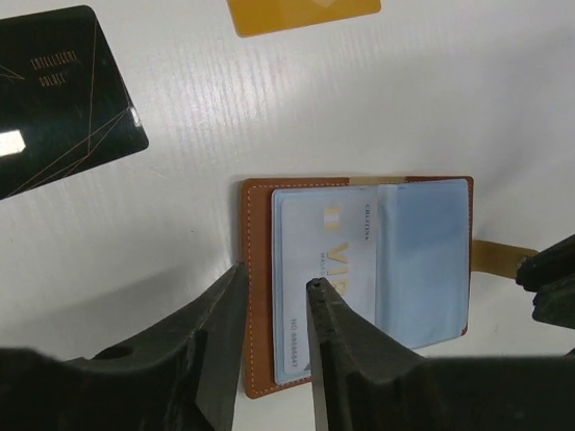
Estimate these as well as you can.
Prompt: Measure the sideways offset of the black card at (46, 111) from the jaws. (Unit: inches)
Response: left 3.2

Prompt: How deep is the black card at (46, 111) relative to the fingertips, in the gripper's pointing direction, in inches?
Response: 1.7

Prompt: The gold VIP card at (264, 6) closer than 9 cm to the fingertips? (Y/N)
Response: N

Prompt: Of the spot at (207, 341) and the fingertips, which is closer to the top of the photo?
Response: the fingertips

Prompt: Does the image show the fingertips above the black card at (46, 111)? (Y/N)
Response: N

